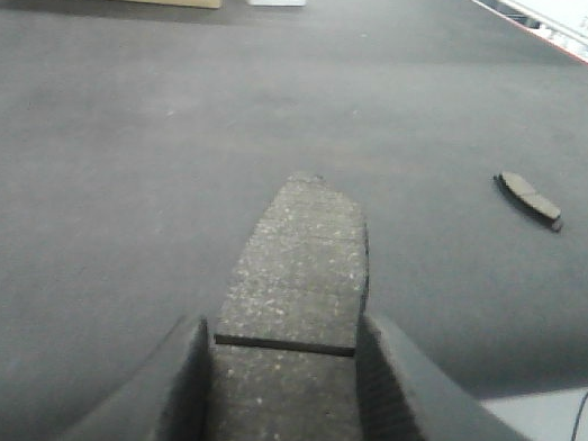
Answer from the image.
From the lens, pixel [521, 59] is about 119.1 centimeters away.
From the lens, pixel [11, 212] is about 54.7 centimeters away.
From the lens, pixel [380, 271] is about 54.2 centimeters away.
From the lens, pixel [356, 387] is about 11.2 centimeters away.
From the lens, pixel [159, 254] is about 52.3 centimeters away.
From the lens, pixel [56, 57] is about 88.9 centimeters away.
